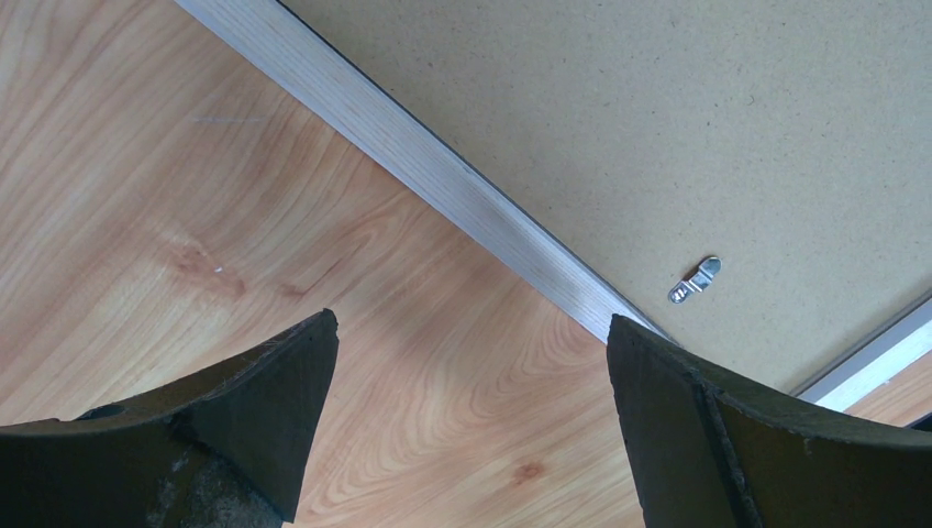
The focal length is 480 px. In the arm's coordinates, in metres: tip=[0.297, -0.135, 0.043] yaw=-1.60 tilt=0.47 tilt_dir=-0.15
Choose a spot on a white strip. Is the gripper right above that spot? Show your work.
White strip: at (254, 24)
Where the gripper would land: (465, 277)
Gap right in the image ~ -0.062 m
Gap up in the image ~ 0.084 m
Image right, in the arm's axes = (cos(yaw), sin(yaw)) = (cos(-1.60), sin(-1.60)) = (-0.029, -1.000)
Image up, in the arm's axes = (-sin(yaw), cos(yaw)) = (1.000, -0.029)
Move = gap right * image right + gap up * image up = -0.062 * (-0.029, -1.000) + 0.084 * (1.000, -0.029) = (0.086, 0.060) m
Goal = tip + move = (0.297, -0.135) + (0.086, 0.060) = (0.383, -0.075) m
Length of the move = sqrt(0.086**2 + 0.060**2) = 0.105 m
Lined up (within 0.02 m)? 0.105 >= 0.02, so no
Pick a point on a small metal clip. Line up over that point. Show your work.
Small metal clip: at (697, 281)
Where the gripper would land: (465, 277)
Gap right in the image ~ 0.086 m
Gap up in the image ~ 0.003 m
Image right, in the arm's axes = (cos(yaw), sin(yaw)) = (cos(-1.60), sin(-1.60)) = (-0.029, -1.000)
Image up, in the arm's axes = (-sin(yaw), cos(yaw)) = (1.000, -0.029)
Move = gap right * image right + gap up * image up = 0.086 * (-0.029, -1.000) + 0.003 * (1.000, -0.029) = (0.001, -0.086) m
Goal = tip + move = (0.297, -0.135) + (0.001, -0.086) = (0.298, -0.221) m
Length of the move = sqrt(0.001**2 + (-0.086)**2) = 0.086 m
Lined up to begin with (within 0.02 m)? 0.086 >= 0.02, so no
